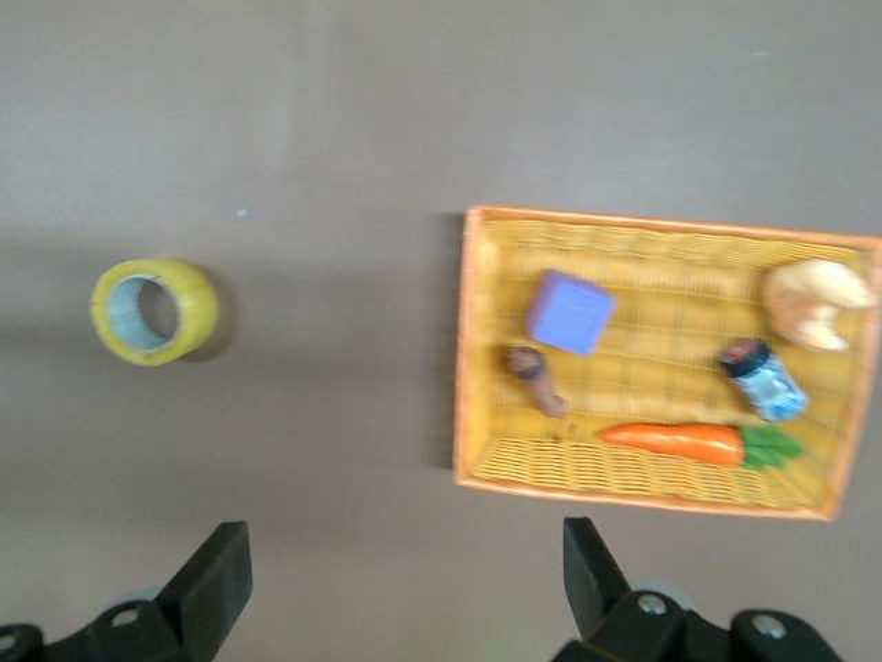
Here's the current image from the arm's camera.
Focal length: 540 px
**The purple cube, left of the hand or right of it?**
Right.

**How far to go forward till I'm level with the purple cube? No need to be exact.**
About 0.35 m.

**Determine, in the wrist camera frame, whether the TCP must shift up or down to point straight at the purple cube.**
Up.

